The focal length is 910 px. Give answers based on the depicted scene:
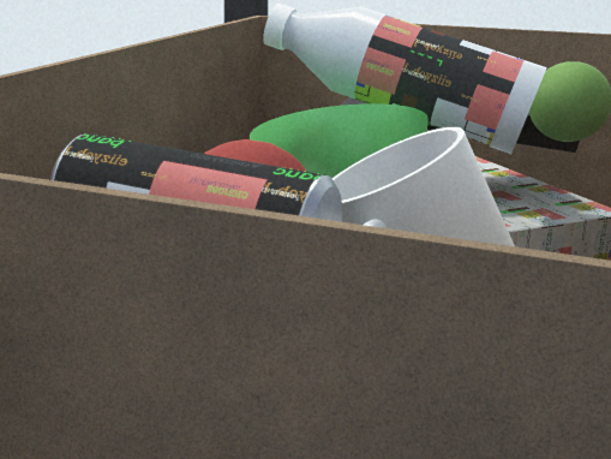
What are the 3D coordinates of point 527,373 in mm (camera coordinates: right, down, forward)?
(70, 45, 293)

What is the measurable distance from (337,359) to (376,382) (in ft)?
0.050

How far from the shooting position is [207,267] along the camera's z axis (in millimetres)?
324

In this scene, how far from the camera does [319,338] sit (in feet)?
1.038

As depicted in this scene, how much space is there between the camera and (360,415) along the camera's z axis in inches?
12.58

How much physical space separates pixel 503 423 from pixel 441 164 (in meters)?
0.174

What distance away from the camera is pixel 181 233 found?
324mm

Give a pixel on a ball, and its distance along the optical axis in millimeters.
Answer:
(571,101), 648 millimeters

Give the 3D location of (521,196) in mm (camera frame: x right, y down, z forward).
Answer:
(168, -26, 732)

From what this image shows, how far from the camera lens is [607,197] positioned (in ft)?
2.806

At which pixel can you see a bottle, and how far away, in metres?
[412, 70], 0.611 metres

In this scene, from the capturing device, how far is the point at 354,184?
51.9cm

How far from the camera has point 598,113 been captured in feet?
2.140

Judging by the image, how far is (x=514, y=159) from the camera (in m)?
0.875
